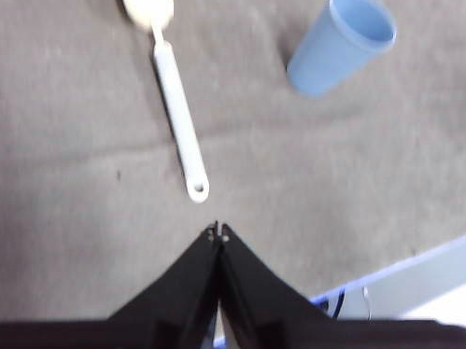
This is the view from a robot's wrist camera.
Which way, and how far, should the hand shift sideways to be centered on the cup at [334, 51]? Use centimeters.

12.0 to the right

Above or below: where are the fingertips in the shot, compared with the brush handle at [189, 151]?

below

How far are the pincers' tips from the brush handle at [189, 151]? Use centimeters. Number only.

25.5

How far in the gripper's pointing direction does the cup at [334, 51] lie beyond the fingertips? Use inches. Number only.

13.1

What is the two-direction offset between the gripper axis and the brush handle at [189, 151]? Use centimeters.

2.6 to the left, 6.2 down

